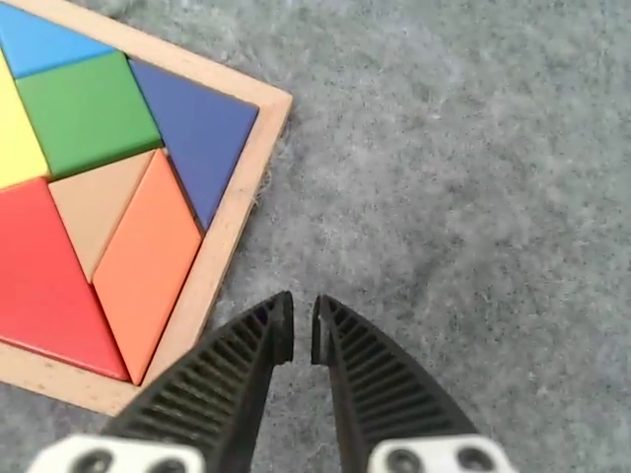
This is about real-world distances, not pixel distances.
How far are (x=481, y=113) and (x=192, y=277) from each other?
0.442 ft

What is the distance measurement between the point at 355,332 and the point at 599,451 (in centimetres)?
12.1

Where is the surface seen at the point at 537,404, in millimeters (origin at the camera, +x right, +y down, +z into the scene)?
(81, 62, 161)

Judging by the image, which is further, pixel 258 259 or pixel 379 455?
pixel 258 259

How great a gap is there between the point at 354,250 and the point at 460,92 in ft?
0.279

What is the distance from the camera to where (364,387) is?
3.64 inches

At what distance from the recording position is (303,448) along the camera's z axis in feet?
0.471

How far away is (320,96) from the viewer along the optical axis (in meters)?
0.178

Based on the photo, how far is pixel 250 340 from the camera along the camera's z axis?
0.348 feet

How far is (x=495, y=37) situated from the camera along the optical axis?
0.200 metres

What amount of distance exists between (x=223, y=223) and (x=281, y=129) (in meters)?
0.042

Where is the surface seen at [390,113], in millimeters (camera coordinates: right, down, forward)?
(33, -48, 181)

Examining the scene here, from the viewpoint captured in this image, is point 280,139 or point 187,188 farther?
point 280,139

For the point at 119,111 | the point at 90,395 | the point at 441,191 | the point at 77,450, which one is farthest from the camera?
the point at 441,191

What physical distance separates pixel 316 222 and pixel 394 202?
0.032 m

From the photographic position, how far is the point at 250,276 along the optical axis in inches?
6.09

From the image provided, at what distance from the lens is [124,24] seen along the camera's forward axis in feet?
0.558

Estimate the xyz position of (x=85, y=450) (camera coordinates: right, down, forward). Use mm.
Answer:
(-36, 35, 71)

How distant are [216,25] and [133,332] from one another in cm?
12.0

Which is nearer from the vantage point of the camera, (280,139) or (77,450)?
(77,450)

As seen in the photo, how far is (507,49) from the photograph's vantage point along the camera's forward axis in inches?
7.84

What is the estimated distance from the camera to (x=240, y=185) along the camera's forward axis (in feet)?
0.498

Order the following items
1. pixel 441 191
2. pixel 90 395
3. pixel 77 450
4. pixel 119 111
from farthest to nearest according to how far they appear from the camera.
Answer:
1. pixel 441 191
2. pixel 119 111
3. pixel 90 395
4. pixel 77 450
